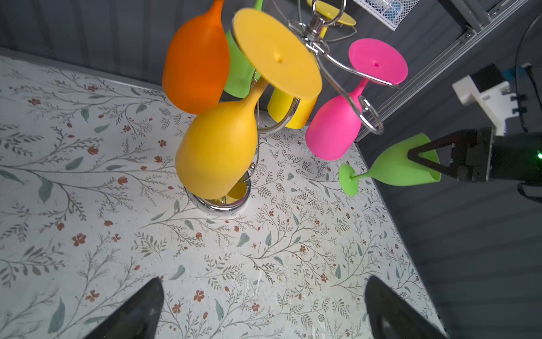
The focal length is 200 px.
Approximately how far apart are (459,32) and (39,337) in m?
1.078

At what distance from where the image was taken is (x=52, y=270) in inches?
10.34

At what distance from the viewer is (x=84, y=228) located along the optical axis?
0.987 ft

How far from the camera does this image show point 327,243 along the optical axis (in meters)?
0.523

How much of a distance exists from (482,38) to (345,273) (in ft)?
2.400

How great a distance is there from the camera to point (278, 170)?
1.852 feet

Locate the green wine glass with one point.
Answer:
(391, 173)

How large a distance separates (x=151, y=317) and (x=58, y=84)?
1.707 ft

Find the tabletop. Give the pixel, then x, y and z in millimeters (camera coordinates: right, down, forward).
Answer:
(256, 258), at (-31, 170, 413)

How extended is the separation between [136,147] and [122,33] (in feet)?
0.756

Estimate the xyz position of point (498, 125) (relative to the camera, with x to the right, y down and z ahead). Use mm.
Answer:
(297, -54, 278)

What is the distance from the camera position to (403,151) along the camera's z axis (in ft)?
1.247

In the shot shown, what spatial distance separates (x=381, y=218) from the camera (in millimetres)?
687

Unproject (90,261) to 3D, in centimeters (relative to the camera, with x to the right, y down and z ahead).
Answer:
(-26.5, 12.6, 28.6)

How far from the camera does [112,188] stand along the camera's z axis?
345 mm

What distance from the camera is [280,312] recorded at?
384 mm

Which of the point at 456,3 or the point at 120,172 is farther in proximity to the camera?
the point at 456,3

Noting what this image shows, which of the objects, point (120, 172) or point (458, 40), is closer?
point (120, 172)

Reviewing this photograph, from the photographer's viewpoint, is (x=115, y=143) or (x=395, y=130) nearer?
(x=115, y=143)
